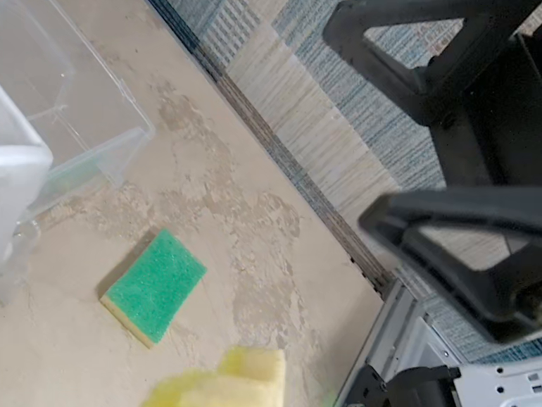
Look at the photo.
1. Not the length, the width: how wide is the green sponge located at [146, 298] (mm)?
Around 64 millimeters, I'd say.
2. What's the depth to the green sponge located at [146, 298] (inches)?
19.0 inches from the camera.
